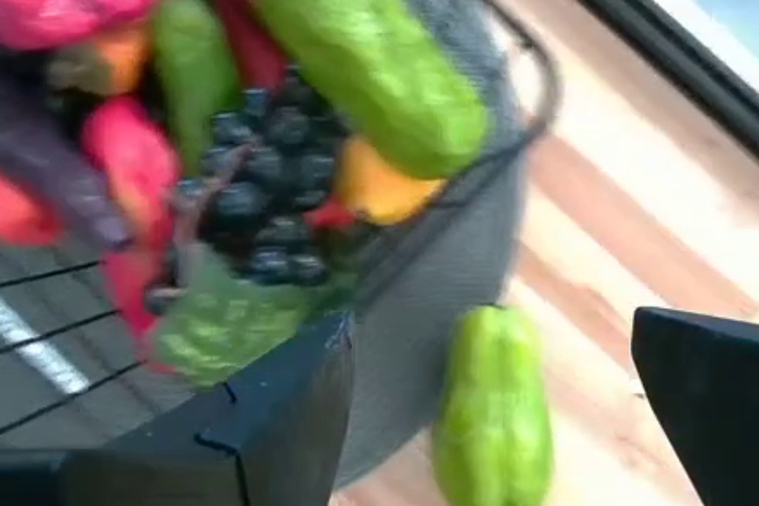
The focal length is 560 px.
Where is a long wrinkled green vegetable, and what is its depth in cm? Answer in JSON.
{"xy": [340, 19], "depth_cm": 21.1}
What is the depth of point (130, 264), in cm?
23.2
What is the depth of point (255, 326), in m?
0.189
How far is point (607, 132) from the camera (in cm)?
32.0
